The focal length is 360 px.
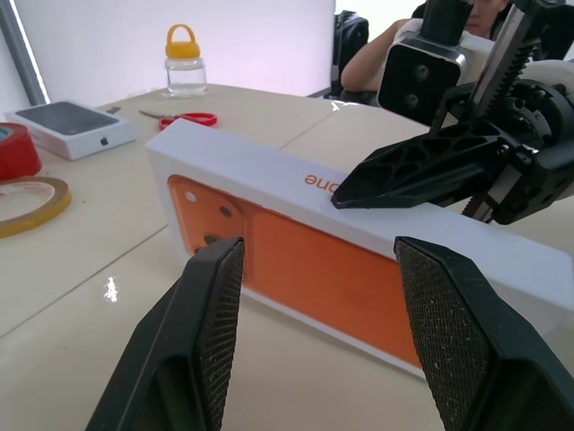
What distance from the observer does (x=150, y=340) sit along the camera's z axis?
2.44 inches

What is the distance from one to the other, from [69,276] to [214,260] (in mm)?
236

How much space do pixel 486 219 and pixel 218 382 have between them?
140mm

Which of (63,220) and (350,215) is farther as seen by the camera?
(63,220)

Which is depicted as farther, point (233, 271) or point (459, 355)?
point (233, 271)

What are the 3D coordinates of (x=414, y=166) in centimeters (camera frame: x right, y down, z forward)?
(5.0, -2.0, 13.8)

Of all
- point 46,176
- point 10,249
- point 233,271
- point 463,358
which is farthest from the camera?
point 46,176

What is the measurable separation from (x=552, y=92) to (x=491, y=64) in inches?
1.13

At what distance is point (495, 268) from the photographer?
130mm

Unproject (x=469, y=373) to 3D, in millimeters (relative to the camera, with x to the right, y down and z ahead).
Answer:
(33, 28, 62)

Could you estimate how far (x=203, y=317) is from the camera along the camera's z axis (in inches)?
2.49

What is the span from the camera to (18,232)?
0.305 meters

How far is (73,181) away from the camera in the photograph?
1.269 feet

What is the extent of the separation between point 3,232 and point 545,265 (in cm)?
38.1

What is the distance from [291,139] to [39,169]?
12.45 inches

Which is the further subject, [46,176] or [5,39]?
[5,39]

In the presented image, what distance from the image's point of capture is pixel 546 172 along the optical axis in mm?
131

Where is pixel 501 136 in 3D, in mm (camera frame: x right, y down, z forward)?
(86, -32, 140)

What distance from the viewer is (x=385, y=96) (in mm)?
209

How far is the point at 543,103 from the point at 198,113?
1.707 ft

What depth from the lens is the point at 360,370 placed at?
7.65 inches

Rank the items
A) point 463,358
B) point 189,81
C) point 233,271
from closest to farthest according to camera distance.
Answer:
point 463,358
point 233,271
point 189,81

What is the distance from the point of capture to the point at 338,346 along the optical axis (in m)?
0.208
